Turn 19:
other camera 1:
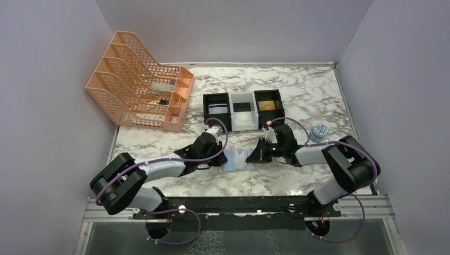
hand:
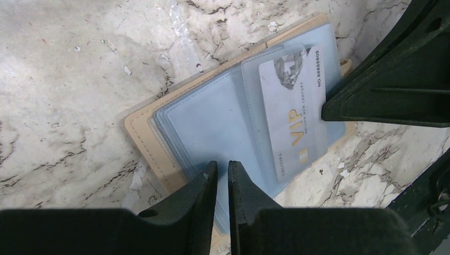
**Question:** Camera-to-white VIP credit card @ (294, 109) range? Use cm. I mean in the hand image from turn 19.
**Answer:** 16.8 cm.

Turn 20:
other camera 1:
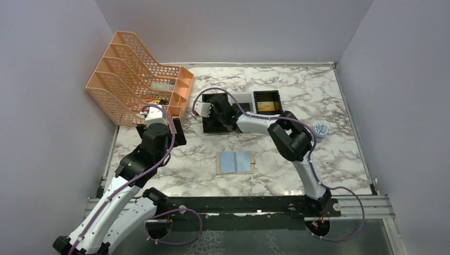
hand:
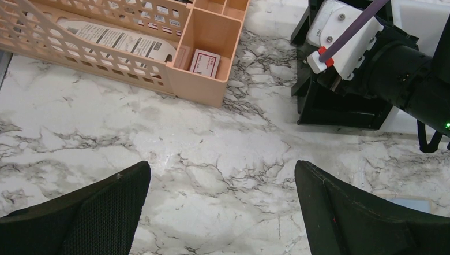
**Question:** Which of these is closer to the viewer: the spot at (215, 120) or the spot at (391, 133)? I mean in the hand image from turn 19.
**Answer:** The spot at (215, 120).

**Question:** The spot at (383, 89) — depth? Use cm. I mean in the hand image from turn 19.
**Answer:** 16.2 cm.

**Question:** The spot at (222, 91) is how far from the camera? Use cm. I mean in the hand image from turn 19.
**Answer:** 14.7 cm.

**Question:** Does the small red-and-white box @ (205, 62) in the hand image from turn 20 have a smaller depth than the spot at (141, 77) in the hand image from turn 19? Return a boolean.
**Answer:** False

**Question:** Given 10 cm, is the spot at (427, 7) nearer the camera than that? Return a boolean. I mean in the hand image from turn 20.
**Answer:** False

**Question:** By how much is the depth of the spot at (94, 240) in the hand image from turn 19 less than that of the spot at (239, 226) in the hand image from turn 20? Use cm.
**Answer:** 29.4 cm.

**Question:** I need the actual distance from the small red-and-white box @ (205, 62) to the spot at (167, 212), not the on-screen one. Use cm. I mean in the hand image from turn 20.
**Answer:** 21.1 cm.

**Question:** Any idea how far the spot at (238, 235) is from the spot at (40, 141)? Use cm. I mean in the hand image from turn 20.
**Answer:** 28.6 cm.

